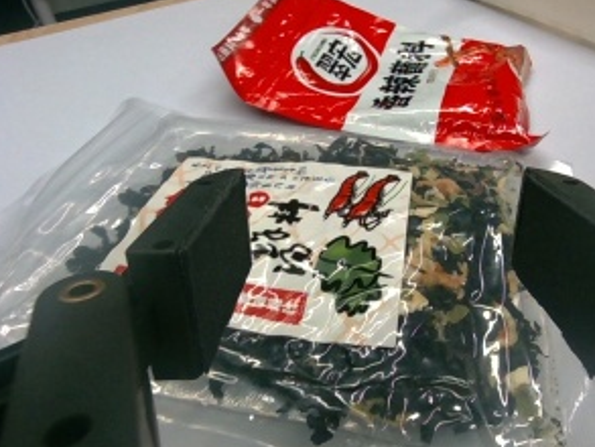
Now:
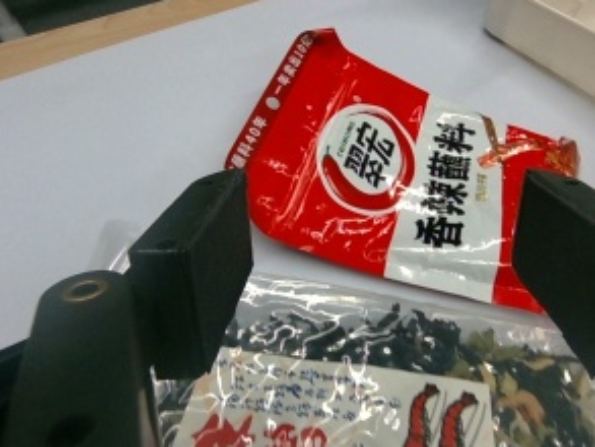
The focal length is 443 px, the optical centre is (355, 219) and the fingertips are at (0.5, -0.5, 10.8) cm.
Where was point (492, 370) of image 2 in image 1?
[419, 168]
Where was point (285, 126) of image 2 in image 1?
[266, 34]
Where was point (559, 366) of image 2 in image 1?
[483, 172]
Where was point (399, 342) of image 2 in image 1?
[342, 153]
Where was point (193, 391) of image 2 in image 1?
[171, 177]
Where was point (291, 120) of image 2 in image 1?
[271, 31]
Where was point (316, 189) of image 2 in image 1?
[289, 76]
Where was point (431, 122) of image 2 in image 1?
[396, 42]
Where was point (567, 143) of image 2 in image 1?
[515, 46]
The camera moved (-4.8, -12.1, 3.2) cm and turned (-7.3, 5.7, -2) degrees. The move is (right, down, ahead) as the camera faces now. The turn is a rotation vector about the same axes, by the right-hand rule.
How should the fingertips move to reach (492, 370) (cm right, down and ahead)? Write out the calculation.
Match in image 1: (419, 168)
Lens distortion: small
Without the rotation = (419, 168) rotated by (7.3, -5.7, 2) degrees = (378, 112)
Parallax in y = 112 − 370 = -258 px
Pixels from centre = 112 − 219 = -107 px
Depth = (focal length × move down − pixels from centre × move ahead) ÷ parallax = (443 × (-12.1) − (-107) × 3.2) ÷ (-258) = (-5360.3 − (-342.4)) ÷ (-258) = -5017.9 ÷ (-258) = 19.4 cm
Right of the camera = (x − centre x) × depth ÷ focal length = (492 − 355) × 19.4 ÷ 443 = 6.0 cm
Down from the camera = (y − centre y) × depth ÷ focal length = (370 − 219) × 19.4 ÷ 443 = 6.6 cm
From the fingertips = (right, down, depth) − fingertips = (6.0, 6.6, 19.4) − (0.5, -0.5, 10.8) = (5.5, 7.1, 8.6) cm
Would closing now pinch that exact spot? no
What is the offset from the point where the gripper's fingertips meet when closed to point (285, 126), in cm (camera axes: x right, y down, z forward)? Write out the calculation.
Match in image 1: (266, 34)
Lens distortion: small
Without the rotation = (266, 34) rotated by (7.3, -5.7, 2) degrees = (220, -47)
Parallax in y = -47 − 126 = -173 px
Pixels from centre = -47 − 219 = -266 px
Depth = (focal length × move down − pixels from centre × move ahead) ÷ parallax = (443 × (-12.1) − (-266) × 3.2) ÷ (-173) = (-5360.3 − (-851.2)) ÷ (-173) = -4509.1 ÷ (-173) = 26.1 cm
Right of the camera = (x − centre x) × depth ÷ focal length = (285 − 355) × 26.1 ÷ 443 = -4.1 cm
Down from the camera = (y − centre y) × depth ÷ focal length = (126 − 219) × 26.1 ÷ 443 = -5.5 cm
From the fingertips = (right, down, depth) − fingertips = (-4.1, -5.5, 26.1) − (0.5, -0.5, 10.8) = (-4.6, -5.0, 15.3) cm
Would closing now pinch that exact spot? no
